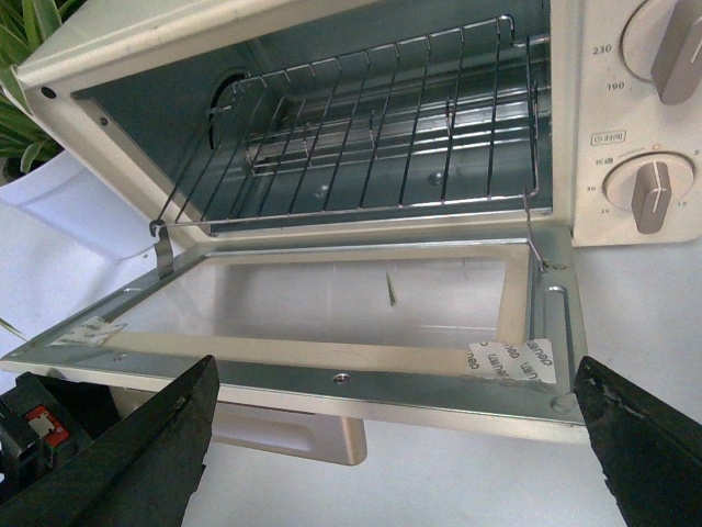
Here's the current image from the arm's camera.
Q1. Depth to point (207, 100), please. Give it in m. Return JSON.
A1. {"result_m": 0.365}

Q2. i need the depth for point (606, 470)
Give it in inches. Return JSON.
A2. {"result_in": 3.5}

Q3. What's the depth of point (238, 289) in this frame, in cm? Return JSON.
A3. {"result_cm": 36.6}

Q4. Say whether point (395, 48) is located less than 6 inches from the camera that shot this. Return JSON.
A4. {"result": false}

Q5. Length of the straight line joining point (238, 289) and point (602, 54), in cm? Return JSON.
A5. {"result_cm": 29.5}

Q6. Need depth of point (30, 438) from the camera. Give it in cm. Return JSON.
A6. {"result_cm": 21.8}

